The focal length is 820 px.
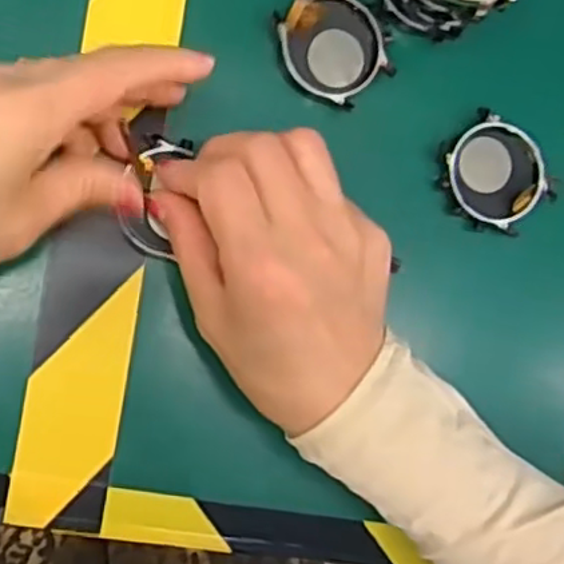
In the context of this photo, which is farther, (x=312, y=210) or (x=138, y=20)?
(x=138, y=20)

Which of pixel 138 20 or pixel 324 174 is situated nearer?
pixel 324 174

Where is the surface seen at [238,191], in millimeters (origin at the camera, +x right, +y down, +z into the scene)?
(-16, -32, 290)

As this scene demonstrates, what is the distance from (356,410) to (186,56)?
0.142 metres

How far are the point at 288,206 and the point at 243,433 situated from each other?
0.361 ft

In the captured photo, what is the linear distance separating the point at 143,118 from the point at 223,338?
0.335ft

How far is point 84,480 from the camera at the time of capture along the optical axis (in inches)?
12.75

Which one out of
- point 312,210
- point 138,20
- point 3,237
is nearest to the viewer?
point 3,237

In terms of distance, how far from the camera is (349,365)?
1.007 feet

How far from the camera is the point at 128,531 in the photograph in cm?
32.9

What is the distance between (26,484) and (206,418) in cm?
8.0

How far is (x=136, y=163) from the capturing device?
328 millimetres

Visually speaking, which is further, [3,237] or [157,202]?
[157,202]

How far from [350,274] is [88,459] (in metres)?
0.129

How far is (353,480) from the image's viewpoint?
318 mm

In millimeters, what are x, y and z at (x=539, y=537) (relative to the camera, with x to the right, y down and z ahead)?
(99, 99, 324)

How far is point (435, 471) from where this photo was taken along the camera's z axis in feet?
1.019

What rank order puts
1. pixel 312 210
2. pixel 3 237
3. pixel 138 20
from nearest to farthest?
pixel 3 237
pixel 312 210
pixel 138 20

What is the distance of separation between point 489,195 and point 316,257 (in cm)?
11.7

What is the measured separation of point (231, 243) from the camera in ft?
0.927

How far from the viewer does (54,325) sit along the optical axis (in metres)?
0.325

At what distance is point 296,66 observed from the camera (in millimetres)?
350

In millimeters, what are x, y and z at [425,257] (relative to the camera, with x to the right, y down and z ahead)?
(79, -14, 468)
